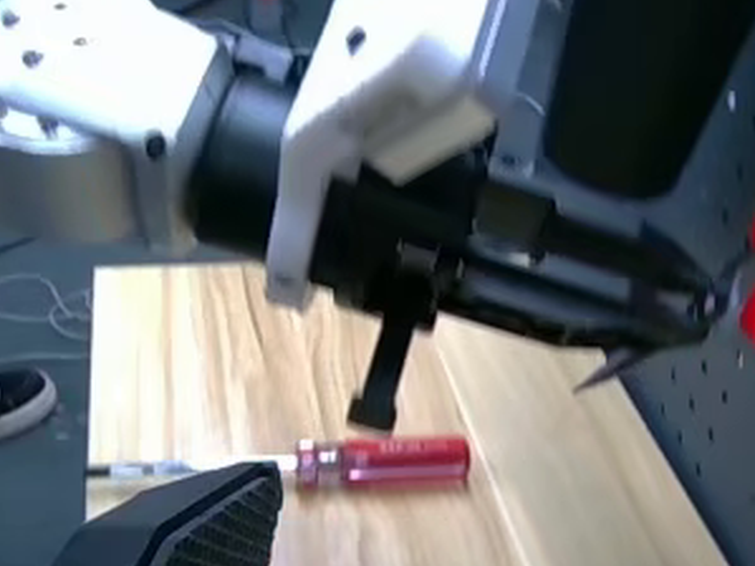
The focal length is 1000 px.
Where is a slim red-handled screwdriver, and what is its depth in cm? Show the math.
Position in the image: (364, 461)
Endpoints: (86, 469), (468, 460)
Size in pixels = sqrt((468 - 86)**2 + (469 - 460)**2) = 382 px
Physical size ~ 17.7 cm
Depth = focal length * physical size / size in pixels = 1000 * 17.7 / 382 = 46.3 cm
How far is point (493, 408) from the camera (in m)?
0.542
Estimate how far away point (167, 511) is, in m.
0.081
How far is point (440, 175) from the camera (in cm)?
23.6
